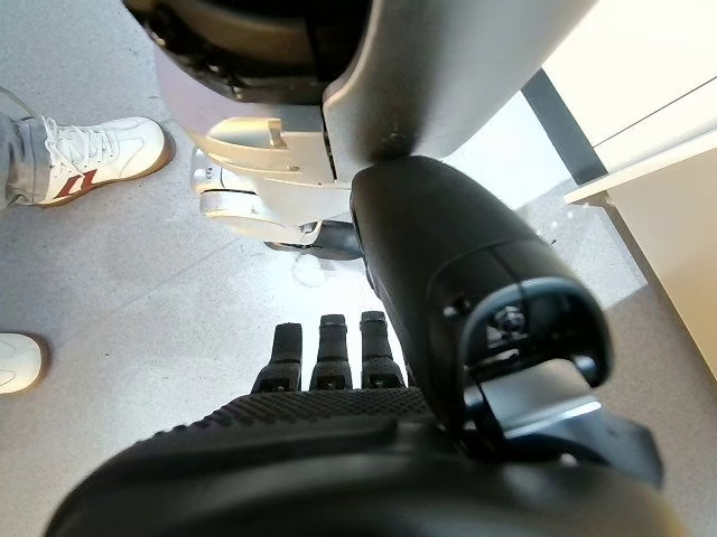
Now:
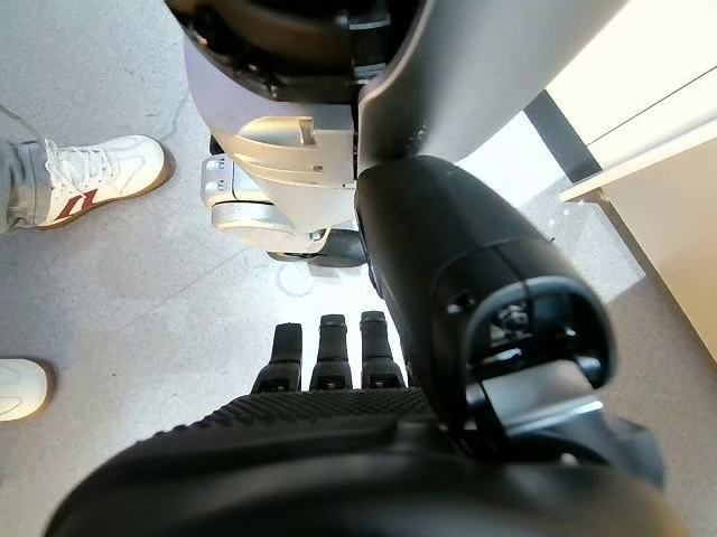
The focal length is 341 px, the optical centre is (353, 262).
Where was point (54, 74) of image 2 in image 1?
[60, 52]
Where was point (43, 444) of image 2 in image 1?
[35, 418]
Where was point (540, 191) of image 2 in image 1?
[544, 192]
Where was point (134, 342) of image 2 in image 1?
[129, 324]
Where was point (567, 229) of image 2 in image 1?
[569, 232]
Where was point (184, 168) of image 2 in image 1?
[184, 152]
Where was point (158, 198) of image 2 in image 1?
[158, 181]
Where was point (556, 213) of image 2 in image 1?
[559, 215]
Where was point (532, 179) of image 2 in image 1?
[537, 179]
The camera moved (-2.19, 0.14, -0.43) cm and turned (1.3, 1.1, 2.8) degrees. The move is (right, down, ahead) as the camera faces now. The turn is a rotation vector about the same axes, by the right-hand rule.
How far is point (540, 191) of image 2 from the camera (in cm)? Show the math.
Same point in image 1: (544, 192)
Lens distortion: small
Corrected for the turn = (544, 192) rotated by (-1.3, -1.1, -2.8) degrees = (531, 192)
Parallax in x = 531 - 540 = -9 px, too small to triangulate
Estimated depth ~ 77.5 cm
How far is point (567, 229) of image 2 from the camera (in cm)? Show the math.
Same point in image 1: (569, 232)
Lens distortion: small
Corrected for the turn = (569, 232) rotated by (-1.3, -1.1, -2.8) degrees = (558, 230)
Parallax in x = 558 - 567 = -9 px, too small to triangulate
Estimated depth ~ 77.1 cm
